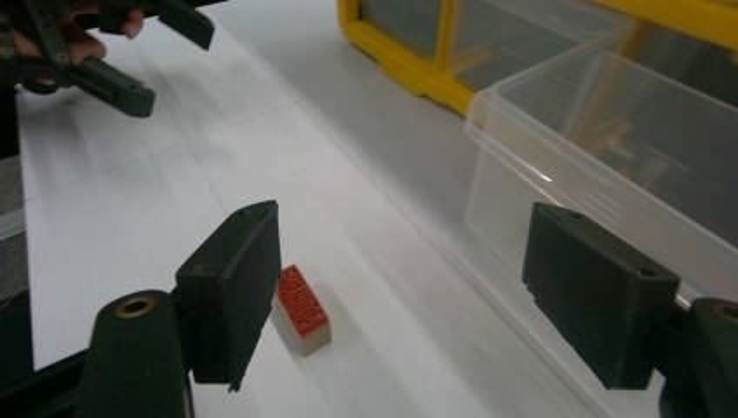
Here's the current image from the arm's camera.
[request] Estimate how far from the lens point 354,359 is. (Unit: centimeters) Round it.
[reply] Roughly 18 cm.
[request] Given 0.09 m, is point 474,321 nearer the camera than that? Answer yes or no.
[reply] No.
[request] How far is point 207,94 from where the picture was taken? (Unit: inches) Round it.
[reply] Roughly 13 in.
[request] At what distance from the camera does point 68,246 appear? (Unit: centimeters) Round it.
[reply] Roughly 22 cm.
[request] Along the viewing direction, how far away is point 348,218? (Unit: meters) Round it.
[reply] Roughly 0.23 m.
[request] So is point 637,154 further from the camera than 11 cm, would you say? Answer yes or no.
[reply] Yes.
